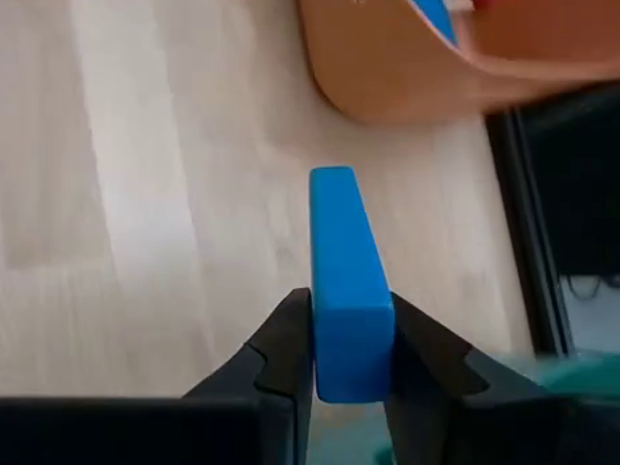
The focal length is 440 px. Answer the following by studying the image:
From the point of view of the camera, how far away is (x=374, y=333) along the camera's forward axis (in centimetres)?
7.9

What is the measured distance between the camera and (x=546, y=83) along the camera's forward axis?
241 mm

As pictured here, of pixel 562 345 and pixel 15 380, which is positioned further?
pixel 562 345

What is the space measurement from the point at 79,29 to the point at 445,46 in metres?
0.198

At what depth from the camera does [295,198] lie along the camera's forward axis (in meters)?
0.284

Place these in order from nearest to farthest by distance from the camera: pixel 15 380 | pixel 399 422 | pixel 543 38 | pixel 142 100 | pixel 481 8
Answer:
pixel 399 422 → pixel 15 380 → pixel 142 100 → pixel 543 38 → pixel 481 8

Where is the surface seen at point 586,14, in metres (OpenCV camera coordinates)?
(0.182, -0.143, 0.287)

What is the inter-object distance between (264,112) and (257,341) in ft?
0.752

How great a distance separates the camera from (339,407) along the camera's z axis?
0.271 metres

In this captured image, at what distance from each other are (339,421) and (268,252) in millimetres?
111

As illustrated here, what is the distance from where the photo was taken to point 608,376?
0.282m

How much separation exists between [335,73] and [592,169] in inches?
41.49

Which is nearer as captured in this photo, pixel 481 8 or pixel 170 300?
pixel 170 300

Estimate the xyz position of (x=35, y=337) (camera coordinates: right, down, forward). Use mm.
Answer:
(-136, 52, 214)

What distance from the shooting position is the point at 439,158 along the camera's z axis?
33.9 centimetres

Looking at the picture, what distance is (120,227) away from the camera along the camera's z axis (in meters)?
0.237

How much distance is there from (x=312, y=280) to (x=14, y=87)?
22.3 centimetres

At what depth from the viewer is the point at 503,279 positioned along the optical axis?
0.352 m

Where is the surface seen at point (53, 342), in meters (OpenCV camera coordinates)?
(-0.129, 0.055, 0.217)

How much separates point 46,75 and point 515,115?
0.333m

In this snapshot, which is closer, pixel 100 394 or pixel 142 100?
pixel 100 394

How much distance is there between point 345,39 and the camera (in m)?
0.246

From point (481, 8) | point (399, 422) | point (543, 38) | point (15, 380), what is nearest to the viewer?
point (399, 422)
